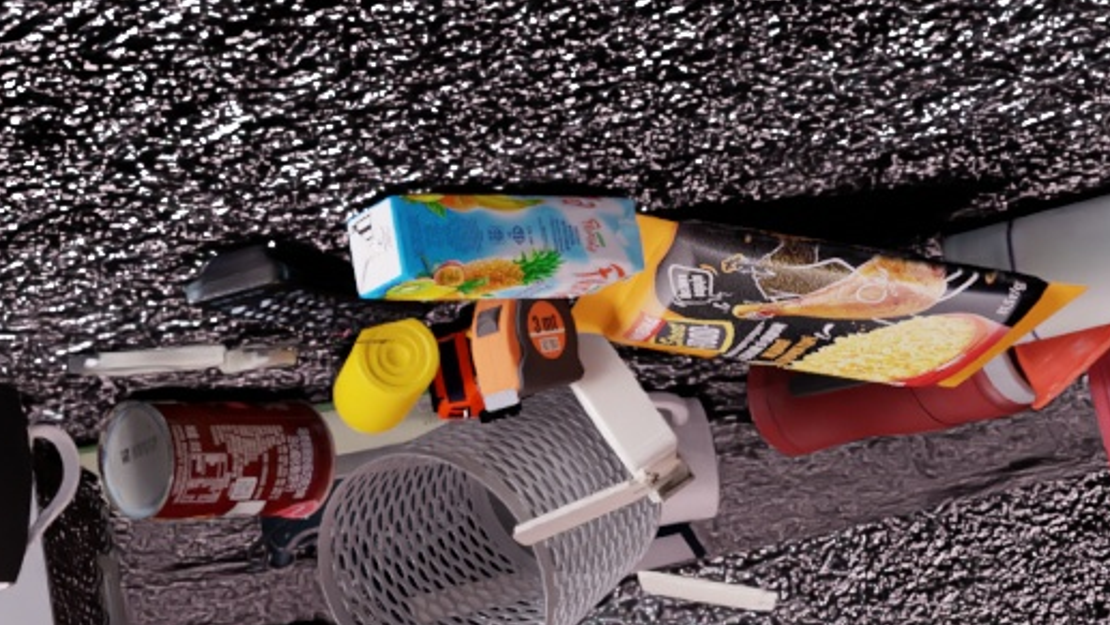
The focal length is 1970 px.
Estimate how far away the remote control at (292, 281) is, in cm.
87.7
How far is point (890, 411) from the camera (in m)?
1.179
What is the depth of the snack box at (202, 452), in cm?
114.1
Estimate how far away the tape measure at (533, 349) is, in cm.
97.7
